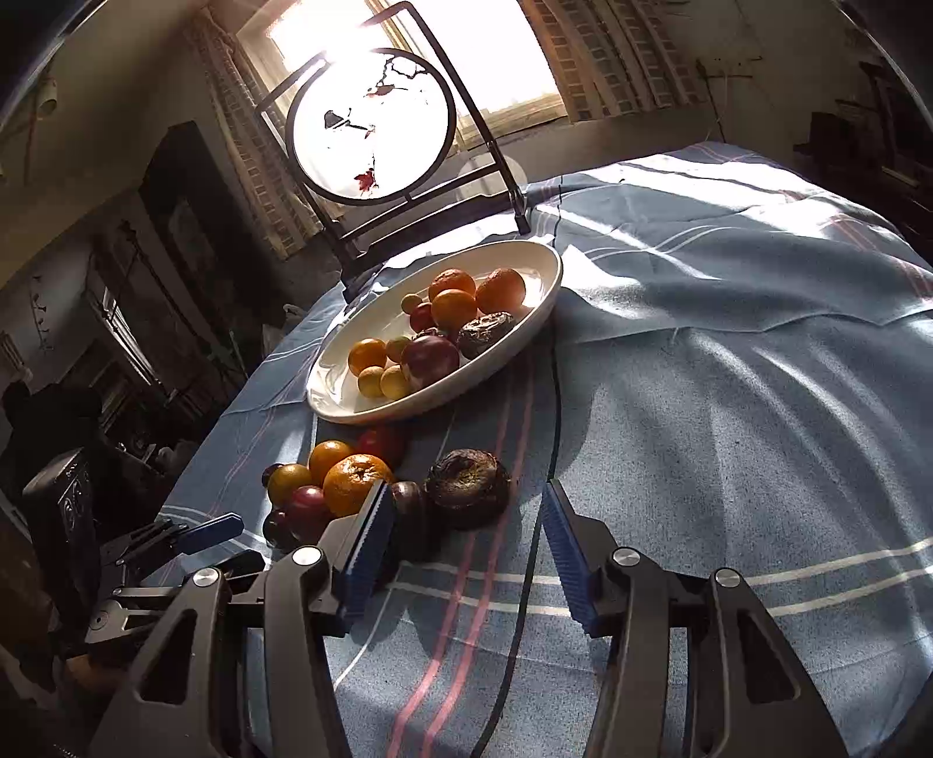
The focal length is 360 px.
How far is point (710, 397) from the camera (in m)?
0.15
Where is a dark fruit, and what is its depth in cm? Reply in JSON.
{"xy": [467, 487], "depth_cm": 16.4}
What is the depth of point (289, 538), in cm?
20.0
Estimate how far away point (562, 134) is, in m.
0.91
